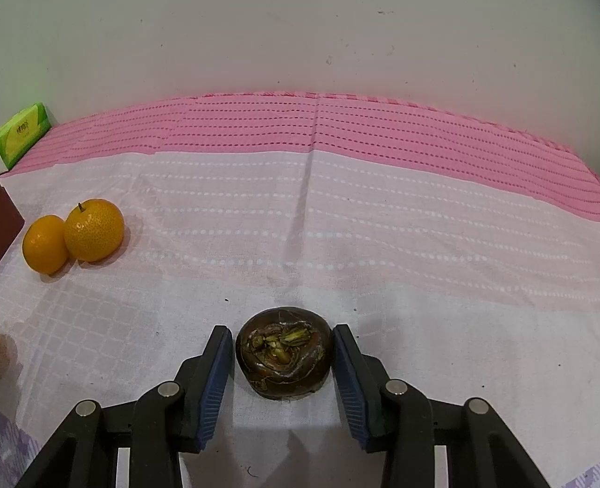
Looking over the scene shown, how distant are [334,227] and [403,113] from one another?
0.212 m

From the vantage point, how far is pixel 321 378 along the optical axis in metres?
0.102

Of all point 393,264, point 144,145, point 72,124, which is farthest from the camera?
point 72,124

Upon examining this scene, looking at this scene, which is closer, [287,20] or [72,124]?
[287,20]

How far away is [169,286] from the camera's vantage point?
0.140 metres

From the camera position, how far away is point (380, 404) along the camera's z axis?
0.071 m

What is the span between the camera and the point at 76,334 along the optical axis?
0.115 metres

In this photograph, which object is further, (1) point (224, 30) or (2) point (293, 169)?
(1) point (224, 30)

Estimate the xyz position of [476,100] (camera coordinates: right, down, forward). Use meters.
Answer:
(0.240, -0.195, 0.298)

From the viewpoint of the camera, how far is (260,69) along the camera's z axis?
1.009ft

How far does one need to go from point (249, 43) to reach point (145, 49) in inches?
5.62

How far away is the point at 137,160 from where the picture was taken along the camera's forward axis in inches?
9.00

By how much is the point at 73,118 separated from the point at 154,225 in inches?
15.05

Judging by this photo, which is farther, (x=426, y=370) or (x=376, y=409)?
(x=426, y=370)

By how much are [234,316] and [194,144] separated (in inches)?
7.22

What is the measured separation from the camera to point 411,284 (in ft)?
0.476

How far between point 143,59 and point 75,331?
1.164 feet

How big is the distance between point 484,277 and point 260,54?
329 millimetres

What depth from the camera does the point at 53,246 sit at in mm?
129

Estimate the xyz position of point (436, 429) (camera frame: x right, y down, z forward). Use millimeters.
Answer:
(40, 51, 62)

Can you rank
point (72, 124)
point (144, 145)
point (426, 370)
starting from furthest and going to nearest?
point (72, 124) > point (144, 145) > point (426, 370)

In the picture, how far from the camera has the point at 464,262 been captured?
6.20 inches

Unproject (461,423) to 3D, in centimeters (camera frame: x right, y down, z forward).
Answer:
(4.8, 5.1, 6.2)
